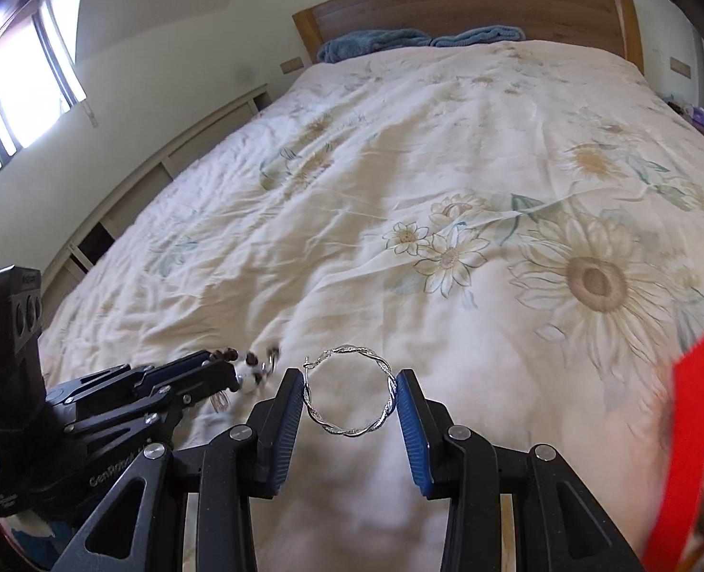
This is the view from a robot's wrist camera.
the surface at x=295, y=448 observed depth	157 mm
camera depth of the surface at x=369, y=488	130 mm
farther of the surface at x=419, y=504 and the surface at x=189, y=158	the surface at x=189, y=158
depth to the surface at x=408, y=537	103 mm
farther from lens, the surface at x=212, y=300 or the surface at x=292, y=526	the surface at x=212, y=300
